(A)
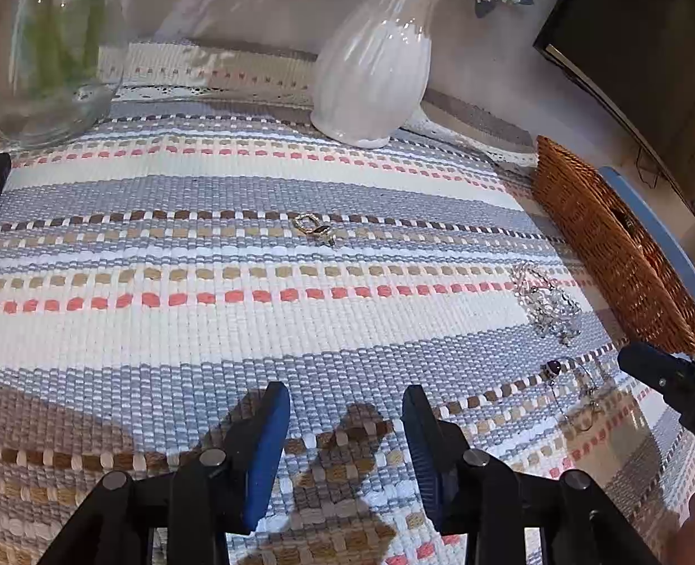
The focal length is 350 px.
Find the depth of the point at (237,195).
7.6 inches
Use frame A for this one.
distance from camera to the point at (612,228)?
9.8 inches
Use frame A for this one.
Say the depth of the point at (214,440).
4.2 inches
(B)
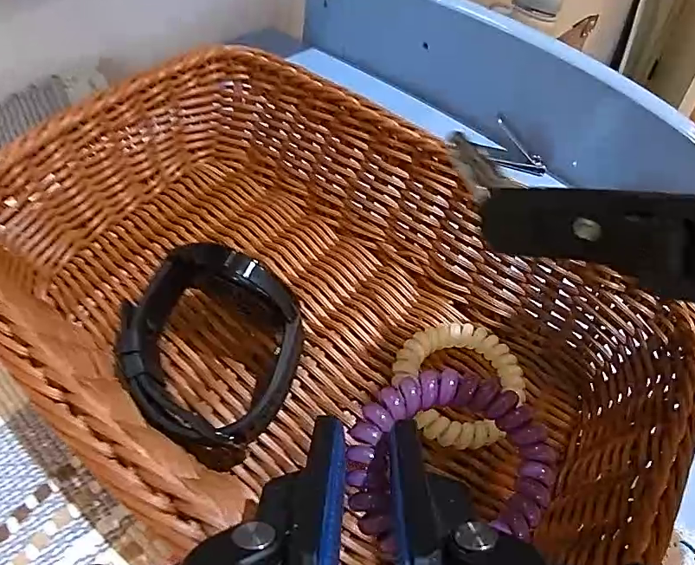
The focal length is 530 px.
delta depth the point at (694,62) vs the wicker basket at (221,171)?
38.8 inches
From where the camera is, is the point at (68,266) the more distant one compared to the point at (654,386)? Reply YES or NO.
YES
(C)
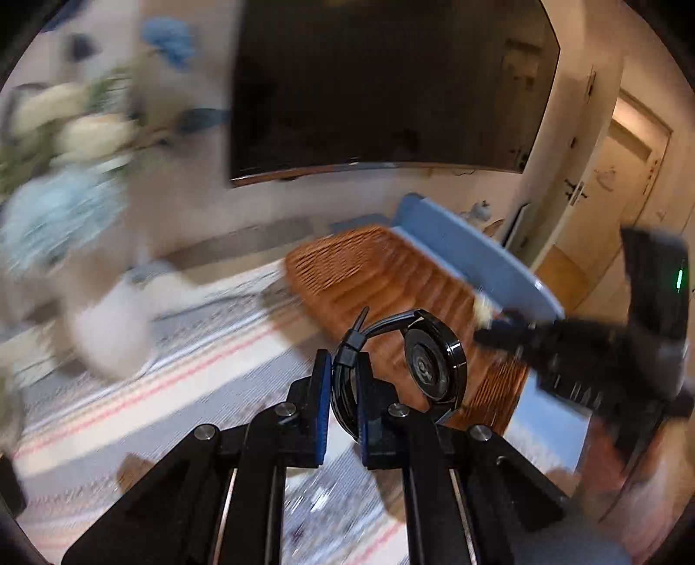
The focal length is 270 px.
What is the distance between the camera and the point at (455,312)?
13.2 inches
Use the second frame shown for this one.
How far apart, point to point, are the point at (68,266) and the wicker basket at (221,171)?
3.9 inches
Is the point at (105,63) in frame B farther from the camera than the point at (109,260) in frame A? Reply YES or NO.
YES
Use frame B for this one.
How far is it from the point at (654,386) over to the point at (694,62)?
63.1 inches
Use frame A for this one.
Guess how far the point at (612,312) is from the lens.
10.6 inches
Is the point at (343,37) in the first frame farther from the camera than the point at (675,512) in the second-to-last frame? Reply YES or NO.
YES
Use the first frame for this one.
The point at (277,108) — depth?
11.2 inches
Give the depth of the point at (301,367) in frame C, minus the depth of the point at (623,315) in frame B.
2.8 inches
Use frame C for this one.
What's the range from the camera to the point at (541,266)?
85.9 inches
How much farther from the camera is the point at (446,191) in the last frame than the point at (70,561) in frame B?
20.3 inches
